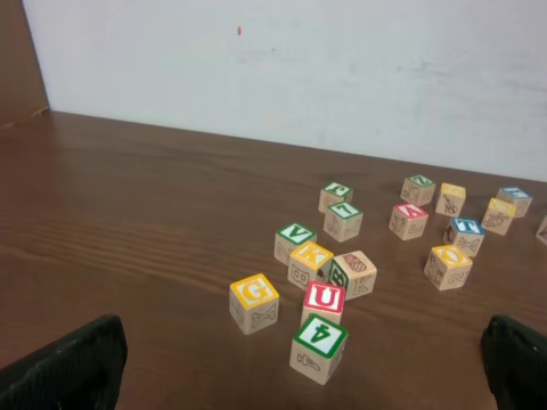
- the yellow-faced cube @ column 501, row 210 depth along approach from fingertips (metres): 0.32
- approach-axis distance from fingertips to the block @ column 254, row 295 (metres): 0.16
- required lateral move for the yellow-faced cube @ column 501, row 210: right
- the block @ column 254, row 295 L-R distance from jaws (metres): left by 0.04
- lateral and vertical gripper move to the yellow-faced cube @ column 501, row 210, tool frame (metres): right by 0.24; down by 0.13
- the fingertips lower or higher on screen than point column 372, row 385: higher
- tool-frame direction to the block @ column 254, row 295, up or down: down
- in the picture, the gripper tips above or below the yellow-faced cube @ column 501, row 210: below
